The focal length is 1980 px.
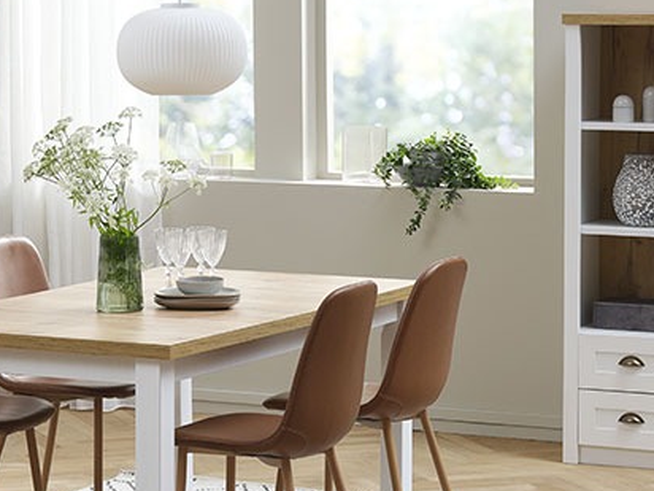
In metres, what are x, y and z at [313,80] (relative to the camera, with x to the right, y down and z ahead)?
(-0.05, -0.63, 7.55)

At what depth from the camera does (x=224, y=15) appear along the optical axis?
5566mm

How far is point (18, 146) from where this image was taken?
781 cm

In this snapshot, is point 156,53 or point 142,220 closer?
point 156,53

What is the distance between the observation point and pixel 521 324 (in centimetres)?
722

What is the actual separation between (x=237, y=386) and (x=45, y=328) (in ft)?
10.1

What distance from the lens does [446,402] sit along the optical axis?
7361 mm

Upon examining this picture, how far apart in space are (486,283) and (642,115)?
84 centimetres

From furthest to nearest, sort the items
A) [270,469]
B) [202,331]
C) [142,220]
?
[142,220]
[270,469]
[202,331]

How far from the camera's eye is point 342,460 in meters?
6.73

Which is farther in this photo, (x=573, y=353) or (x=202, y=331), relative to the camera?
(x=573, y=353)

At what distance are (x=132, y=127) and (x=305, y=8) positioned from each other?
84 centimetres

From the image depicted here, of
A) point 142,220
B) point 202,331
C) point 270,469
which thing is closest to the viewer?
point 202,331

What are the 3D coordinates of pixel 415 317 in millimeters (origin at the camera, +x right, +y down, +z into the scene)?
(226, 184, 5121)

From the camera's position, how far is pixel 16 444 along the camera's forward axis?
7003mm

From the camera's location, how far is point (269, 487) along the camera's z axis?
6330mm

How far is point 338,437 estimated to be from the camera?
4.82 metres

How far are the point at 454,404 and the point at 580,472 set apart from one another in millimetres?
862

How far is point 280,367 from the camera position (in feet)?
25.0

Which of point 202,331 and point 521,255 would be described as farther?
point 521,255

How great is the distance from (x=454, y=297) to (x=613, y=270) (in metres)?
1.89

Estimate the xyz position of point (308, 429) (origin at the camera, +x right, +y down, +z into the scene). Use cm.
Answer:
(-4, 44, 469)

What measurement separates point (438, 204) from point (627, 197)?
82 centimetres
